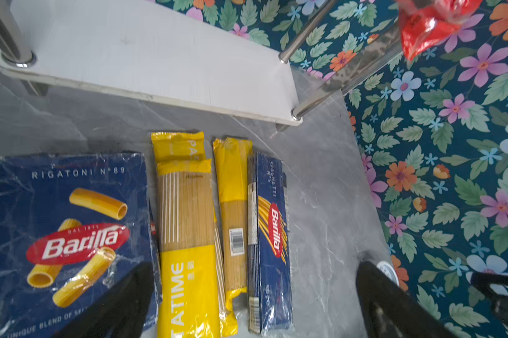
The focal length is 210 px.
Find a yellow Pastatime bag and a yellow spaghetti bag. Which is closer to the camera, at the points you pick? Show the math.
Yellow Pastatime bag: at (189, 312), depth ~ 27.4 cm
Yellow spaghetti bag: at (232, 150), depth ~ 42.0 cm
Depths: 27.4 < 42.0
Closer: yellow Pastatime bag
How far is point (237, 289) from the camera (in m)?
0.33
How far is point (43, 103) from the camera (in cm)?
31.2
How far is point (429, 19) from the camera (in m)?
0.21
